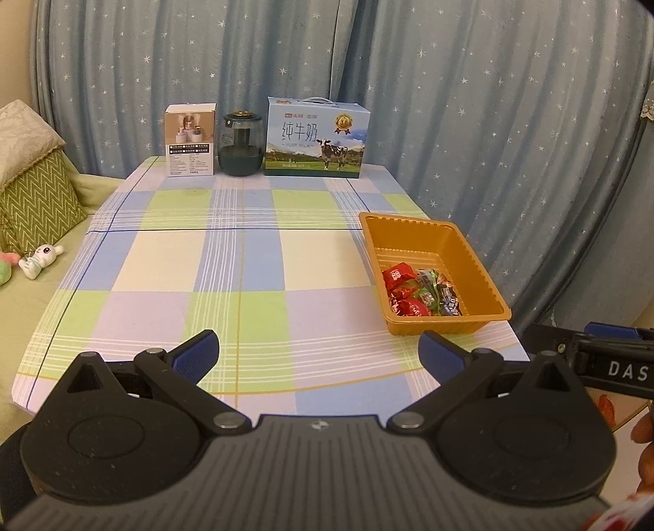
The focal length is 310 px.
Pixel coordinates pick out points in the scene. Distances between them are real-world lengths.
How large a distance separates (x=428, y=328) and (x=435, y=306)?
0.062m

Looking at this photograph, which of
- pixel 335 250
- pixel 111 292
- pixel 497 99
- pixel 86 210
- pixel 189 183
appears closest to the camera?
pixel 111 292

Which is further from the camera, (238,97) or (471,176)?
(471,176)

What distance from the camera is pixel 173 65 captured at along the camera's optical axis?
2.914 feet

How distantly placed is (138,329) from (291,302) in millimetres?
239

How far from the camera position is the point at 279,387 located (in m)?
0.354

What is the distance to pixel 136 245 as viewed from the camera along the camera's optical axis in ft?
1.704

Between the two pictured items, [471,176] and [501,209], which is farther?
[501,209]

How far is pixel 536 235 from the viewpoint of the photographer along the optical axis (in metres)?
1.048

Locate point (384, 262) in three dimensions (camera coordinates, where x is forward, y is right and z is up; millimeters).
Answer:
(578, 124, -8)

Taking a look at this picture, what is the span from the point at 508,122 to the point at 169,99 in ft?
4.241

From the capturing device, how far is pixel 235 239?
575 mm

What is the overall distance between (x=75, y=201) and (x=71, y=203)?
1.08 inches

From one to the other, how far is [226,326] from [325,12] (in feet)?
2.938

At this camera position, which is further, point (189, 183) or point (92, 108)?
point (92, 108)

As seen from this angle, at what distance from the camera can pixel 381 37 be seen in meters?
0.755

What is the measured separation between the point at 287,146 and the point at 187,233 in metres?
0.374

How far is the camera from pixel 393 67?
840 mm

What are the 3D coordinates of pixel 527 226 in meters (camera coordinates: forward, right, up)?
(1.065, 0.872, 0.132)

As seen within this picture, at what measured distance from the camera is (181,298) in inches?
17.33

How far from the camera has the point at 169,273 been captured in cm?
47.8

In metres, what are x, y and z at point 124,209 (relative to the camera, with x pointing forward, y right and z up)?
(0.606, -0.457, 0.115)

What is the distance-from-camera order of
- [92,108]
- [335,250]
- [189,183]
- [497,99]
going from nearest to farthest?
[335,250] < [189,183] < [497,99] < [92,108]
